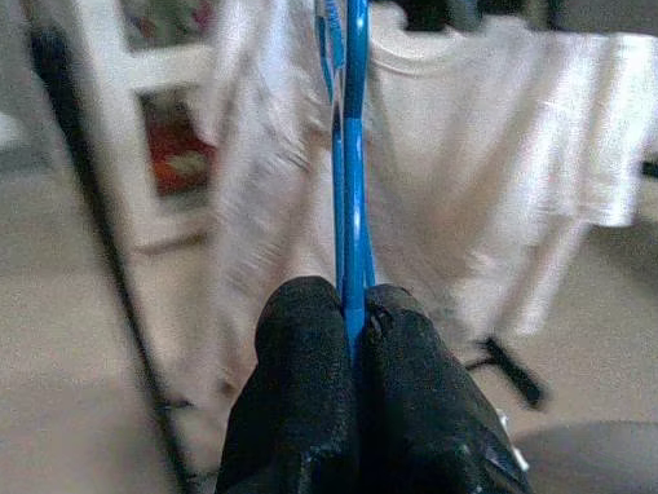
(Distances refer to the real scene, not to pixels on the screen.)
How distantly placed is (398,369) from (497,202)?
0.524 metres

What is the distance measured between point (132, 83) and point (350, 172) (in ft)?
2.926

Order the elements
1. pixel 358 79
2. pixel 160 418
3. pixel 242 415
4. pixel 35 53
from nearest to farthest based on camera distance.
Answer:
1. pixel 242 415
2. pixel 358 79
3. pixel 35 53
4. pixel 160 418

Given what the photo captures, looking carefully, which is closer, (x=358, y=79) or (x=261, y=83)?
(x=358, y=79)

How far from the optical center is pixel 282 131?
59.9cm

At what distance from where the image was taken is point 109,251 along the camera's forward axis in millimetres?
526

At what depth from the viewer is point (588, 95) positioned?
1.735 ft

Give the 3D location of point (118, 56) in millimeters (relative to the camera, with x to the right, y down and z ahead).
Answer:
(-341, -308, 842)

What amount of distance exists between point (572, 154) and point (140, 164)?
2.417 feet

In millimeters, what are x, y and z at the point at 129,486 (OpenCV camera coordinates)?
(-330, 398, 839)

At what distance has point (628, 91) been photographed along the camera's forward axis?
1.693 feet

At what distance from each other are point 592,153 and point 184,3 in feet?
2.555

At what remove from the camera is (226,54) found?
21.94 inches

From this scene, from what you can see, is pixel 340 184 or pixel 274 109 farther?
pixel 274 109

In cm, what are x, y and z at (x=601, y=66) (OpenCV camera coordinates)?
(26.0, -17.2, 51.7)

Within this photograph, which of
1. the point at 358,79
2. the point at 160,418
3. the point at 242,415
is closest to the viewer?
the point at 242,415

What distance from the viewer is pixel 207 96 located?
58.7cm

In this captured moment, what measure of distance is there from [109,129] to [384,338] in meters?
0.936

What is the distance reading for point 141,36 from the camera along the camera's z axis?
96.5 centimetres

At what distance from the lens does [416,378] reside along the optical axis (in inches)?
2.60

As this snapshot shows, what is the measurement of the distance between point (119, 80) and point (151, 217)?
0.290 meters

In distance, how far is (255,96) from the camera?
0.587 meters

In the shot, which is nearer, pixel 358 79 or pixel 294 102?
pixel 358 79
